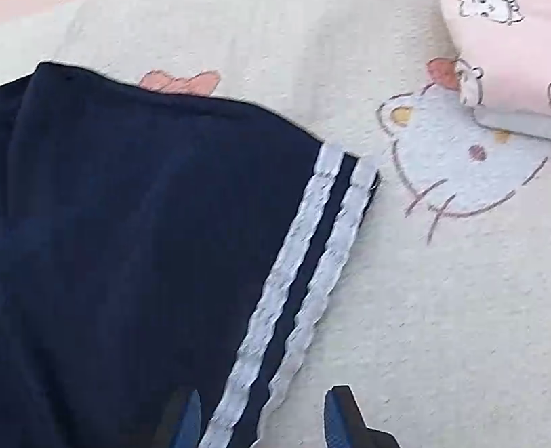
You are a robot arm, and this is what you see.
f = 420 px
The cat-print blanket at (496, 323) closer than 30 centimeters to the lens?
Yes.

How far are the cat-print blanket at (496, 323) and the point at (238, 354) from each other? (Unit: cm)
10.5 centimeters.

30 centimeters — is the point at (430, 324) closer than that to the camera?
Yes.

